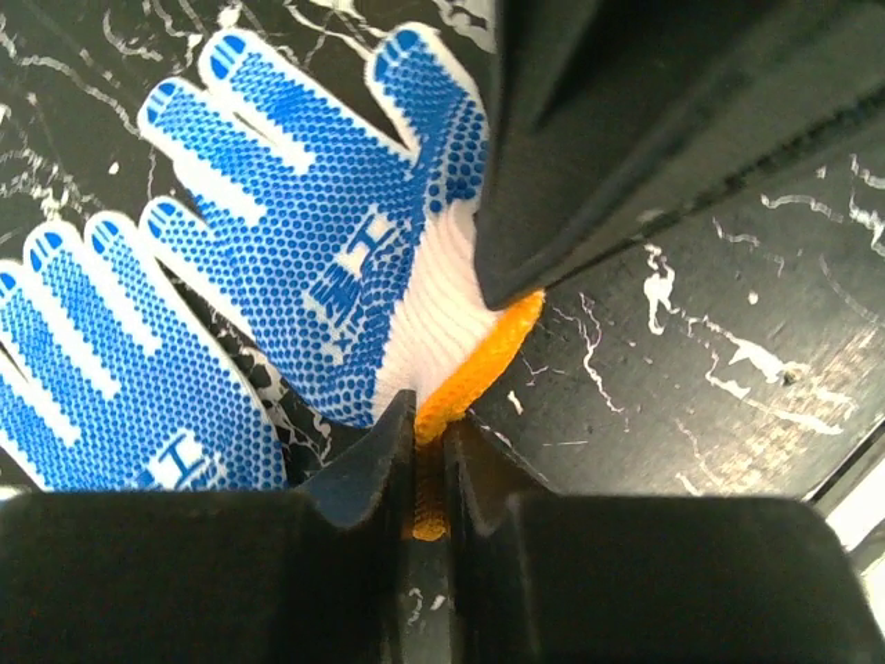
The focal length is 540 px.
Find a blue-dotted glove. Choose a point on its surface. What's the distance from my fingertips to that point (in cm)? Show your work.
Where the fingertips would meet: pixel (429, 405), depth ≈ 14.9 cm
Blue-dotted glove: pixel (333, 245), depth ≈ 20.9 cm
Forward = object depth - fingertip depth = 20.9 - 14.9 = 6.0 cm
Right of the fingertips ≈ -3.7 cm
Down from the fingertips ≈ -5.4 cm
Distance = √(forward² + right² + down²) = √(6.0² + (-3.7)² + (-5.4)²) = 8.9 cm
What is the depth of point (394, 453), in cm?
9.9
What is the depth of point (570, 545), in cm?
3.2
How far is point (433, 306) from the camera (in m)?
0.135
